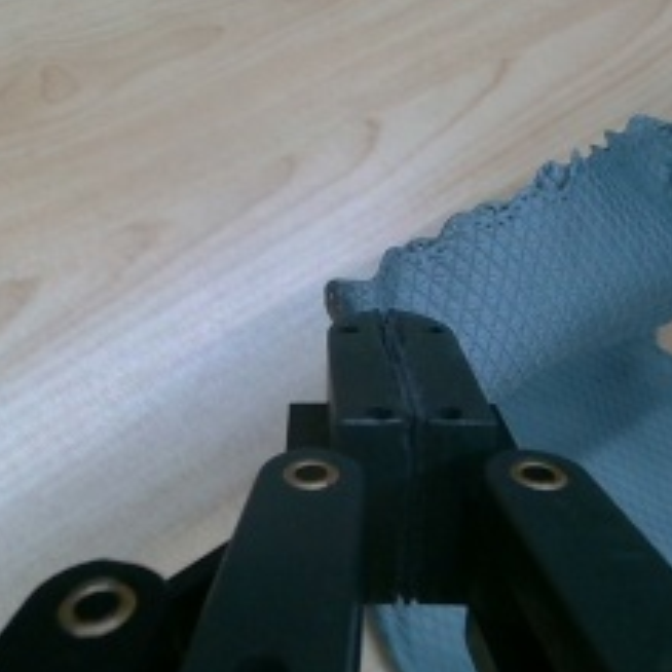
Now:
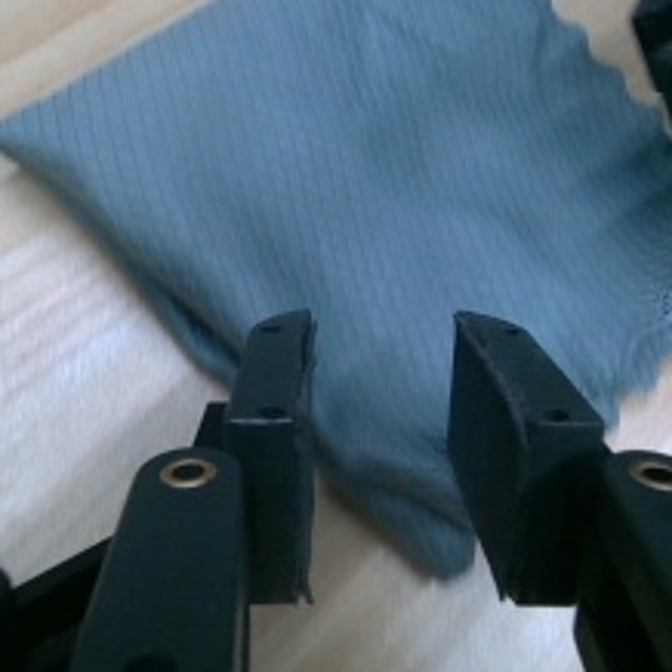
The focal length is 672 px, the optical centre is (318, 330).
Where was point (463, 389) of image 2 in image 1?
on the gripper
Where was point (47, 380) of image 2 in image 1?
out of view
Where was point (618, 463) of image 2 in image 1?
on the gripper
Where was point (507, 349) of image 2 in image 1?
on the gripper
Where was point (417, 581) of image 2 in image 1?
out of view
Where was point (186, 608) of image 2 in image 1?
on the gripper
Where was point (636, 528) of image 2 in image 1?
on the gripper
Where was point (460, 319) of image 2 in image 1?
on the gripper
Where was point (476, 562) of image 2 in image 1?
out of view
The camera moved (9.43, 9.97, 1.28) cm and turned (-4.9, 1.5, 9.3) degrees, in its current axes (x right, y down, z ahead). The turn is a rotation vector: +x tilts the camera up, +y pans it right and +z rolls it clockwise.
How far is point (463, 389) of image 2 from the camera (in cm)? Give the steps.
Same point in image 1: it moves with the camera, so can't triangulate
Depth by eye ≈ 9.2 cm
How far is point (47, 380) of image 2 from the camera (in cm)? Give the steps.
Same point in image 1: out of view, so can't triangulate
Depth by eye ≈ 12.1 cm
